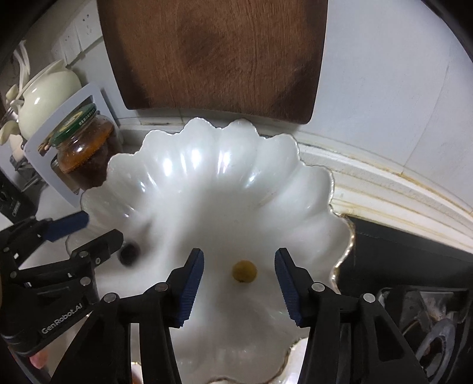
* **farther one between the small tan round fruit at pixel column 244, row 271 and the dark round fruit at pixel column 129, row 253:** the dark round fruit
